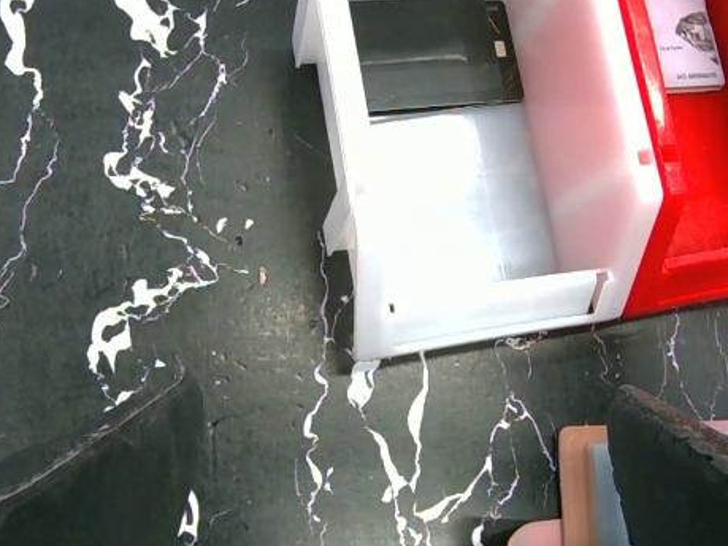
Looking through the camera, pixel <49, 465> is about 0.10 meters away.
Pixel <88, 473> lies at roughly 0.10 meters from the camera.
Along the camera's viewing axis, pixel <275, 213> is 0.31 meters out.
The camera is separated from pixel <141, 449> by 0.12 meters.
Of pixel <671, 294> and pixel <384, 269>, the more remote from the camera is pixel <671, 294>.
